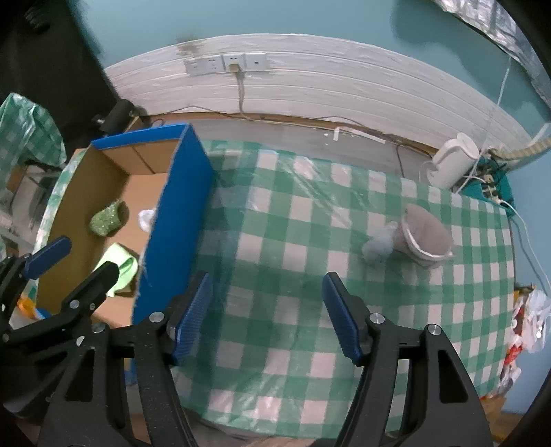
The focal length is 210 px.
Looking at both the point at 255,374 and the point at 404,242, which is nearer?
the point at 255,374

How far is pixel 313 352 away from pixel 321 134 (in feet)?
2.675

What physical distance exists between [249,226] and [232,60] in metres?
0.697

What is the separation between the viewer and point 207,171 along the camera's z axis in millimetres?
310

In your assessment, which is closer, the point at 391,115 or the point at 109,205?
the point at 109,205

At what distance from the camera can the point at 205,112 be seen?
89.7 cm

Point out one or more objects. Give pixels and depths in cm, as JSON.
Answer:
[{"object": "tabletop", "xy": [276, 234], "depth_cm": 28.3}, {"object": "cardboard box", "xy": [172, 220], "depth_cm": 21.9}]

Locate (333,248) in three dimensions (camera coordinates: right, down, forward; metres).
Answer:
(0.091, 0.035, 0.280)

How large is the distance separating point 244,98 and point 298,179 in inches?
26.84

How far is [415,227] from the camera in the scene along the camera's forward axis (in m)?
0.231

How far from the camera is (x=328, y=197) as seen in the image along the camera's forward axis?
0.984 feet

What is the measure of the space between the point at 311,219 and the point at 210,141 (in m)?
0.221

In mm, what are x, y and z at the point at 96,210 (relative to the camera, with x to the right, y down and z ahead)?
(-319, -22, 306)

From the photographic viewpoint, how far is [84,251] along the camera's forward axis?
0.276m

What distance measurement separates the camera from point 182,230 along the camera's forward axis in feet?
0.805

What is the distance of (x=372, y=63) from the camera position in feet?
1.626

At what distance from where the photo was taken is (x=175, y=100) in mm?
841
